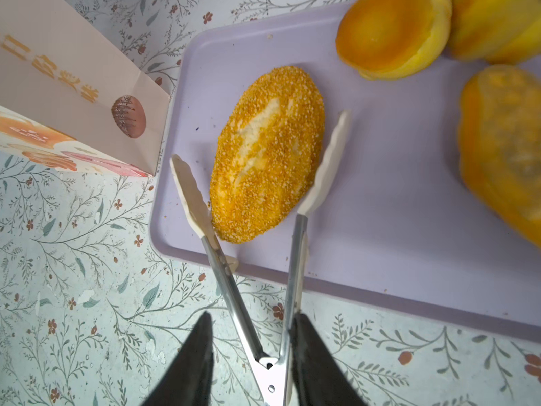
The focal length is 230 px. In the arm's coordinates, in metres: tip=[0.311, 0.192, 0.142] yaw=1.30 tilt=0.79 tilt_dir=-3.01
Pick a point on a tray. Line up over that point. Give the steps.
Tray: pixel (405, 176)
Spot straight below the gripper: (300, 289)
Offset right in the picture ≈ 0.094 m
Offset up in the picture ≈ 0.088 m
Picture right, in the arm's axes = (cos(yaw), sin(yaw)) = (cos(1.30), sin(1.30)) = (0.267, 0.964)
Picture up, in the arm's axes = (-sin(yaw), cos(yaw)) = (-0.964, 0.267)
Move = offset right × picture right + offset up × picture up = 0.094 × (0.267, 0.964) + 0.088 × (-0.964, 0.267) = (-0.060, 0.114) m
Goal = tip + move = (0.311, 0.192) + (-0.060, 0.114) = (0.251, 0.306) m
Length of the move = √((-0.060)² + 0.114²) = 0.129 m
Lined up already (within 0.02 m)? 0.129 ≥ 0.02, so no
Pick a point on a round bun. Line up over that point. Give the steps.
Round bun: pixel (389, 34)
Spot straight below the gripper: (300, 289)
Offset right in the picture ≈ 0.084 m
Offset up in the picture ≈ 0.178 m
Picture right, in the arm's axes = (cos(yaw), sin(yaw)) = (cos(1.30), sin(1.30)) = (0.267, 0.964)
Picture up, in the arm's axes = (-sin(yaw), cos(yaw)) = (-0.964, 0.267)
Move = offset right × picture right + offset up × picture up = 0.084 × (0.267, 0.964) + 0.178 × (-0.964, 0.267) = (-0.149, 0.129) m
Goal = tip + move = (0.311, 0.192) + (-0.149, 0.129) = (0.162, 0.321) m
Length of the move = √((-0.149)² + 0.129²) = 0.197 m
Lined up already (within 0.02 m)? 0.197 ≥ 0.02, so no
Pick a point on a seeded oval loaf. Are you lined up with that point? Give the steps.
Seeded oval loaf: pixel (268, 154)
Spot straight below the gripper: (300, 289)
Offset right in the picture ≈ -0.010 m
Offset up in the picture ≈ 0.101 m
Picture right, in the arm's axes = (cos(yaw), sin(yaw)) = (cos(1.30), sin(1.30)) = (0.267, 0.964)
Picture up, in the arm's axes = (-sin(yaw), cos(yaw)) = (-0.964, 0.267)
Move = offset right × picture right + offset up × picture up = -0.010 × (0.267, 0.964) + 0.101 × (-0.964, 0.267) = (-0.100, 0.017) m
Goal = tip + move = (0.311, 0.192) + (-0.100, 0.017) = (0.211, 0.209) m
Length of the move = √((-0.100)² + 0.017²) = 0.101 m
Lined up (within 0.02 m)? 0.101 ≥ 0.02, so no
